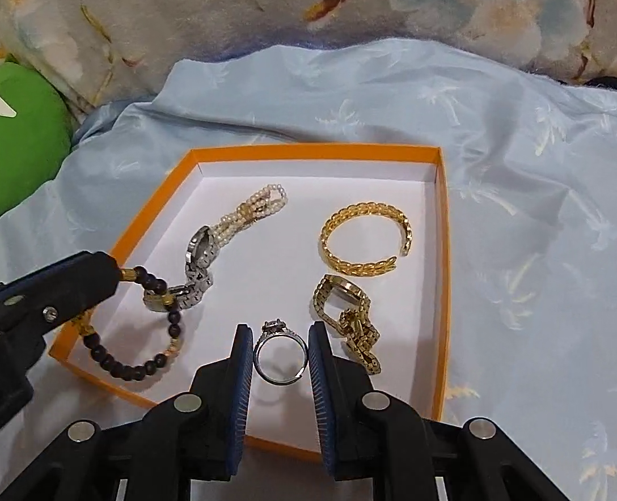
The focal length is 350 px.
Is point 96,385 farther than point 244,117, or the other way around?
point 244,117

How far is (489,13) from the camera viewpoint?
254 mm

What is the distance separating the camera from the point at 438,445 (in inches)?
2.71

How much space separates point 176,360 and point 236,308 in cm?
4.7

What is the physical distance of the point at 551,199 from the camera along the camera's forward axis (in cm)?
20.1

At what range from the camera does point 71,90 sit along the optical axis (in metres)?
0.42

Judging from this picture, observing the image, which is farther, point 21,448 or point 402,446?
point 21,448

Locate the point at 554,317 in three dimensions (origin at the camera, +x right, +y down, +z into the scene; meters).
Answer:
(0.137, 0.037, 0.157)

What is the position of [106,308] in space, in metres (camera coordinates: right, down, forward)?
(-0.134, 0.039, 0.204)

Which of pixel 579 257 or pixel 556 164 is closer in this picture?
pixel 579 257

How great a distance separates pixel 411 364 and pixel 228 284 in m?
0.12

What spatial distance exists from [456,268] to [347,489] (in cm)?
13.5

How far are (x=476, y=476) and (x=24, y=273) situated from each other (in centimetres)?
36.5

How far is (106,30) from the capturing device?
32.9cm

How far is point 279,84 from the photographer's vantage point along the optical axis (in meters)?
0.31

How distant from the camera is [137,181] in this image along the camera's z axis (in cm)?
32.1

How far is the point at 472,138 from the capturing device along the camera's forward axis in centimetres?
24.7

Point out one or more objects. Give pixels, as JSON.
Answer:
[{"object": "orange-rimmed cardboard tray", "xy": [441, 232]}]
